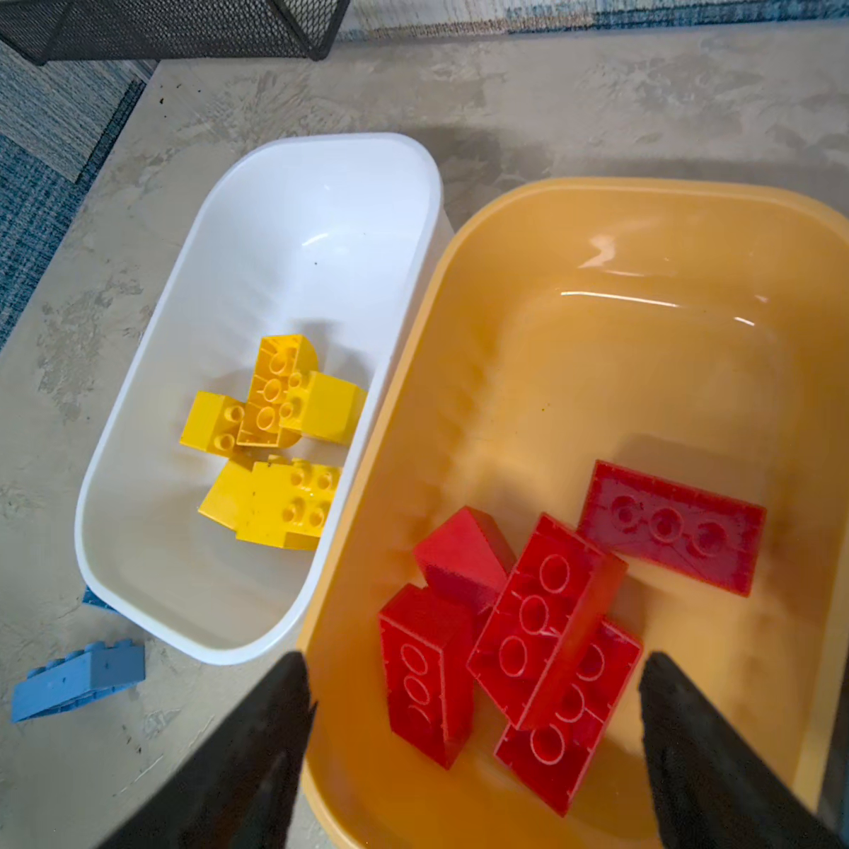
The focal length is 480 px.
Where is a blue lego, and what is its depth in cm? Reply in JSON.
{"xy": [97, 670], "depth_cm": 26.7}
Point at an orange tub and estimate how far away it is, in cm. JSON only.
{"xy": [659, 325], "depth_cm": 23.1}
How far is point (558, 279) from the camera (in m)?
0.241
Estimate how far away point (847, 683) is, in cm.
12.9
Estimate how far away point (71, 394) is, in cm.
39.2
